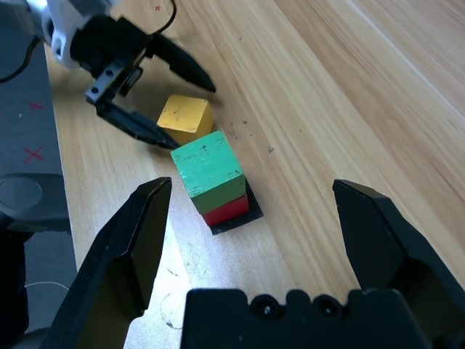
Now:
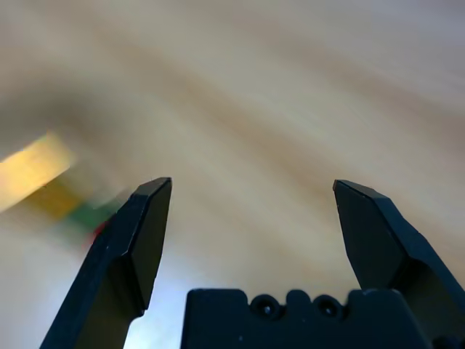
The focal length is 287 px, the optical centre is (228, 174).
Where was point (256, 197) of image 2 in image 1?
hidden
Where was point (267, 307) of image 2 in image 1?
on the gripper
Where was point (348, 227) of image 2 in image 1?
on the gripper
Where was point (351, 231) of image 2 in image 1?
on the gripper
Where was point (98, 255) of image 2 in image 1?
on the gripper
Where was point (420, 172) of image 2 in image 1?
out of view
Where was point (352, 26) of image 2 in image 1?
out of view
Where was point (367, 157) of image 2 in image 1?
out of view
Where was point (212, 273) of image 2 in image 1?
hidden
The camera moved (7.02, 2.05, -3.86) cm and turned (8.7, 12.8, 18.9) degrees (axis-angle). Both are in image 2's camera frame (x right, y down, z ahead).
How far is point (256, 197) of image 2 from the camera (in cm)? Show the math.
Match in image 1: hidden, so can't triangulate
Depth ≈ 28.3 cm
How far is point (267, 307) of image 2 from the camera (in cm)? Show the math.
Match in image 1: it moves with the camera, so can't triangulate
Depth ≈ 6.2 cm
